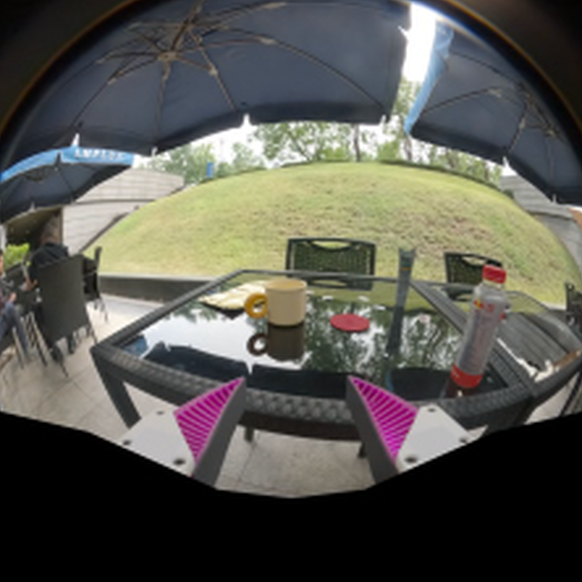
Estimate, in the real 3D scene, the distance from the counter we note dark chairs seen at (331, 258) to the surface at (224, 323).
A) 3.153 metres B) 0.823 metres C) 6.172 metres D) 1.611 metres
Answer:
B
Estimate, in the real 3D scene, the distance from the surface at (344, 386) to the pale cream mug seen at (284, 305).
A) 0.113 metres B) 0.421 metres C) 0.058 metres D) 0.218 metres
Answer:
D
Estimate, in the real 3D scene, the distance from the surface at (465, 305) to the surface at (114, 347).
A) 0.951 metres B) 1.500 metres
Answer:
A
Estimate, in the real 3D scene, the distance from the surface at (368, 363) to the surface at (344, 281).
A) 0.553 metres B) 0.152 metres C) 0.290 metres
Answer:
A
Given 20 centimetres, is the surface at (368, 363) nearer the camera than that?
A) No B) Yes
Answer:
A
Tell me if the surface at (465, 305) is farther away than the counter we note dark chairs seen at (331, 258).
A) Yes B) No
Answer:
B
